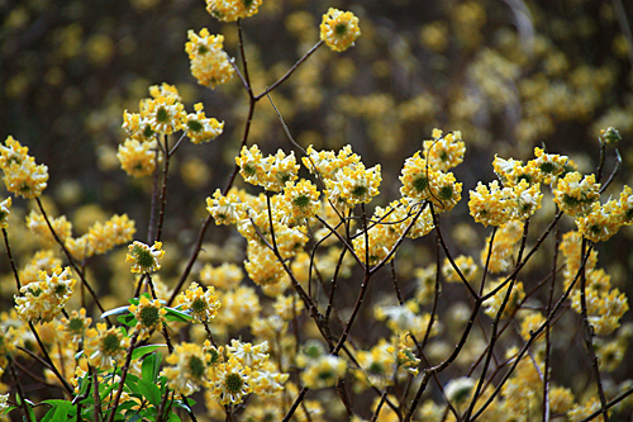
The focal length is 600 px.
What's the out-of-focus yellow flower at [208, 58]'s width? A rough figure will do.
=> ~4cm
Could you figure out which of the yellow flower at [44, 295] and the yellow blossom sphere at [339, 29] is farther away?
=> the yellow blossom sphere
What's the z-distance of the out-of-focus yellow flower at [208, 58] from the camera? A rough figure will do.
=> ~61cm
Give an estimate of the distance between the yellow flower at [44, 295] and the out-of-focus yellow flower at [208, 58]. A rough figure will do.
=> ~28cm
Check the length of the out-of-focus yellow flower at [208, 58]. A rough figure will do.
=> ~6cm
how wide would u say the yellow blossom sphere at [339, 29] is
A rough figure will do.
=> ~4cm
